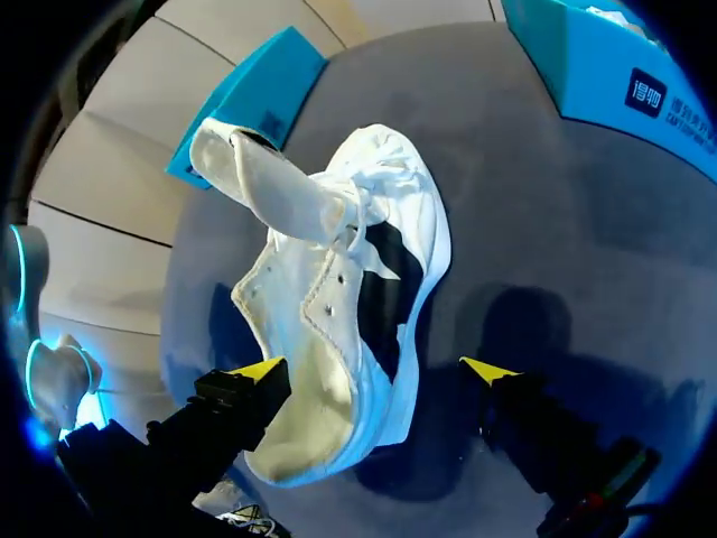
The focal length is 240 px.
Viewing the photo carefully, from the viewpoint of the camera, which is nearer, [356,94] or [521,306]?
[521,306]

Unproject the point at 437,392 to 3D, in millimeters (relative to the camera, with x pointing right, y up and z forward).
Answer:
(51, -94, 169)

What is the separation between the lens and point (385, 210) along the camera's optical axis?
0.492 feet

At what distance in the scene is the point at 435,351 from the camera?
17.7 cm

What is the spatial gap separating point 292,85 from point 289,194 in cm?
42.3

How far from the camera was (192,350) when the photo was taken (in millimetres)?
384

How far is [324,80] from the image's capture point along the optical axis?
0.34 metres

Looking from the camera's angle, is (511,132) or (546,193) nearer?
(546,193)

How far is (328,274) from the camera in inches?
4.22

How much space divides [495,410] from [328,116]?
0.40m

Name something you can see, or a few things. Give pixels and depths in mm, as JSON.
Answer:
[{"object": "opened tongue", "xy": [262, 185], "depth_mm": 62}]

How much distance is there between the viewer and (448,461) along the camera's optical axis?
148 mm

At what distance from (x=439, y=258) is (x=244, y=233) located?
1.013 feet

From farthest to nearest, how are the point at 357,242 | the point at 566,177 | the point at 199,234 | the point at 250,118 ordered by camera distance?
1. the point at 199,234
2. the point at 250,118
3. the point at 566,177
4. the point at 357,242

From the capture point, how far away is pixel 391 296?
0.14 metres

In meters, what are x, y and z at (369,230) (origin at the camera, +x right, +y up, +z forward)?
(-0.003, 0.027, 0.137)

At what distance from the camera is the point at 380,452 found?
6.97 inches

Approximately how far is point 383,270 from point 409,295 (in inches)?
1.09
